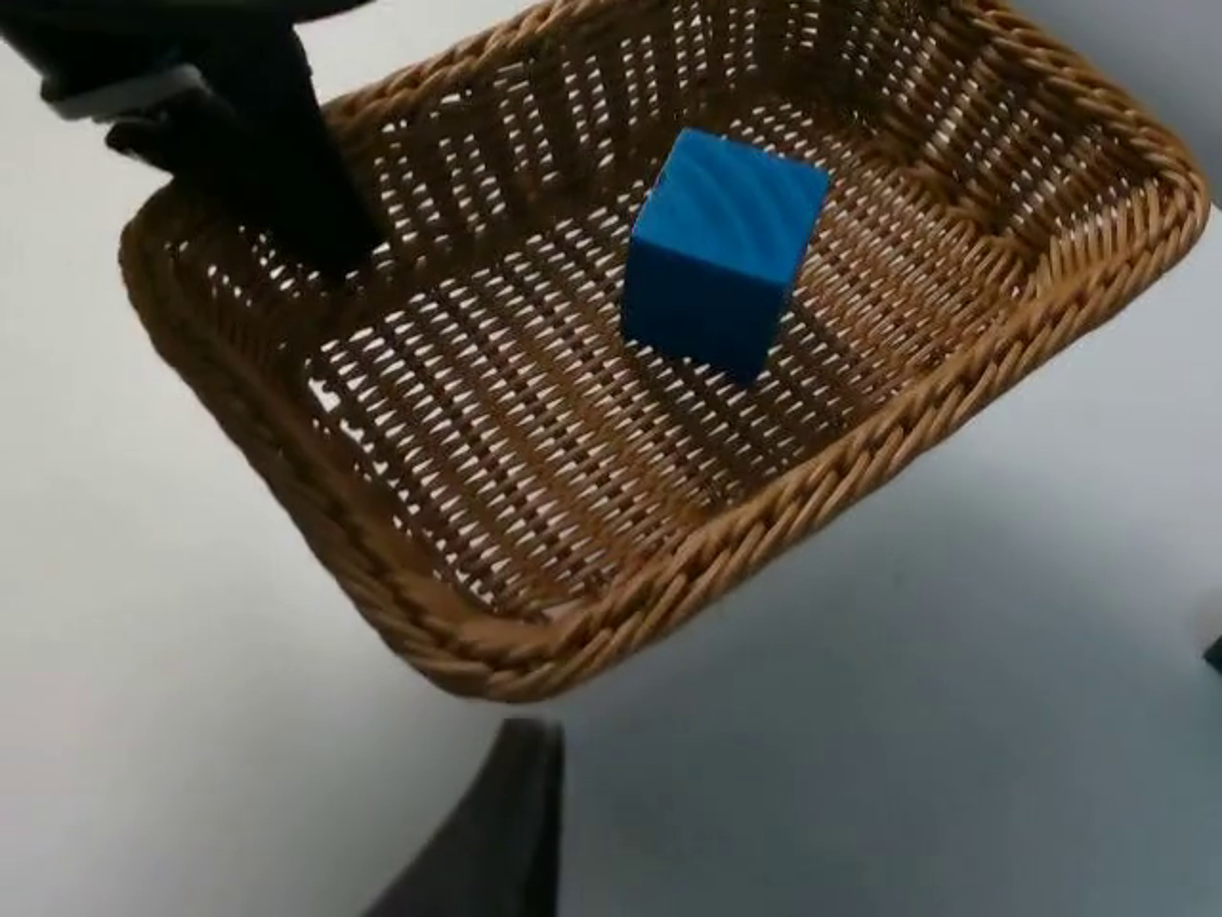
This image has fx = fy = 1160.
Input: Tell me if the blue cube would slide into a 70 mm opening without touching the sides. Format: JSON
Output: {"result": true}
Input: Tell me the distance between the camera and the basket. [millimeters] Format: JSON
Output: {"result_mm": 346}
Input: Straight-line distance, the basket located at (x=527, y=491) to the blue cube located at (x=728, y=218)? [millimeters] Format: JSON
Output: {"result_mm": 99}
